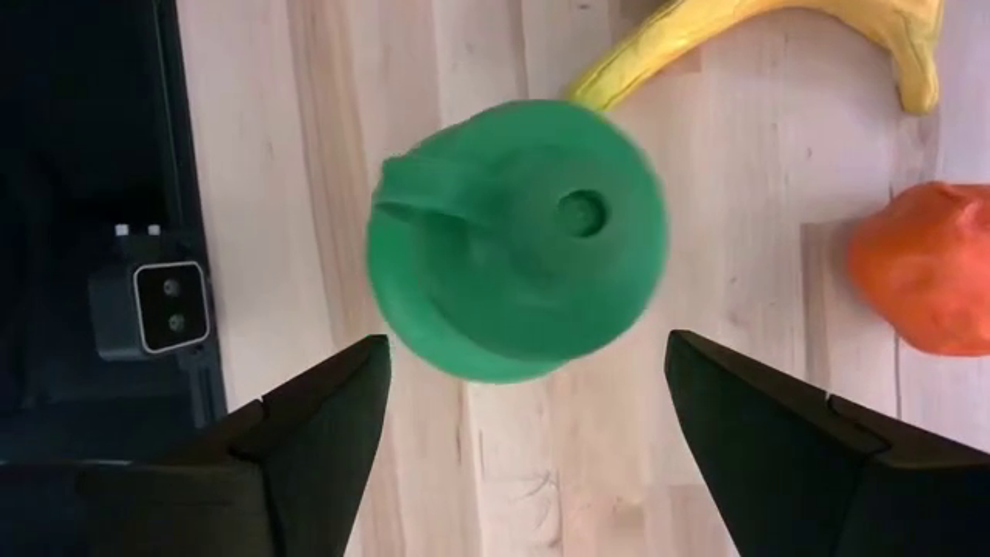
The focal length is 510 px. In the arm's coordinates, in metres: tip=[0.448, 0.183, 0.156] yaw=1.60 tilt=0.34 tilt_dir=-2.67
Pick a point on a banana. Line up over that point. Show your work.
Banana: at (899, 23)
Spot straight below the gripper: (559, 295)
Gap right in the picture ≈ 0.150 m
Gap up in the picture ≈ 0.126 m
Picture right, in the arm's axes = (cos(yaw), sin(yaw)) = (cos(1.60), sin(1.60)) = (-0.029, 1.000)
Picture up, in the arm's axes = (-sin(yaw), cos(yaw)) = (-1.000, -0.029)
Move = gap right × picture right + gap up × picture up = 0.150 × (-0.029, 1.000) + 0.126 × (-1.000, -0.029) = (-0.130, 0.146) m
Goal = tip + move = (0.448, 0.183) + (-0.130, 0.146) = (0.318, 0.329) m
Length of the move = √((-0.130)² + 0.146²) = 0.195 m
Already lined up (within 0.02 m)? 0.195 ≥ 0.02, so no
